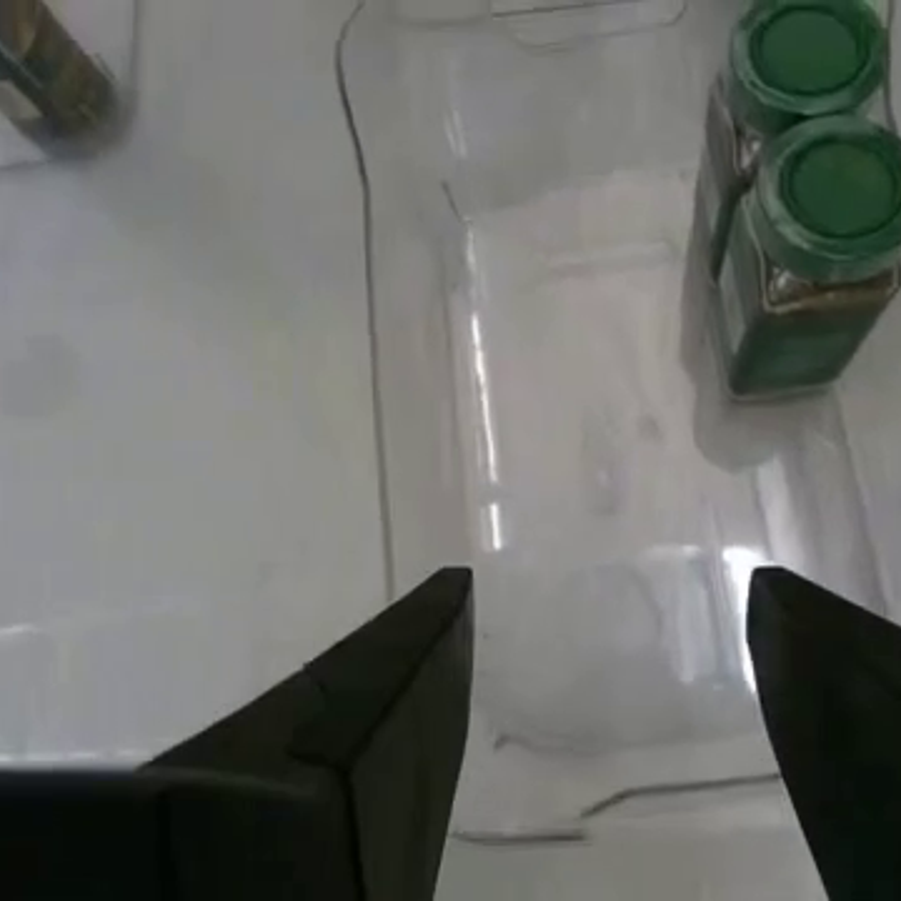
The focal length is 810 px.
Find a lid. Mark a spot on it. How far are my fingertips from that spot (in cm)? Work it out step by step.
Where the fingertips would meet: pixel (615, 600), depth ≈ 11.0 cm
Lid: pixel (809, 53), depth ≈ 22.8 cm
Forward = object depth - fingertip depth = 22.8 - 11.0 = 11.8 cm
Right of the fingertips ≈ 6.6 cm
Down from the fingertips ≈ -13.4 cm
Total distance = √(forward² + right² + down²) = √(11.8² + 6.6² + (-13.4)²) = 19.0 cm
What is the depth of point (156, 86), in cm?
38.7
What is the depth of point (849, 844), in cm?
7.9
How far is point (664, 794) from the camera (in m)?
0.281
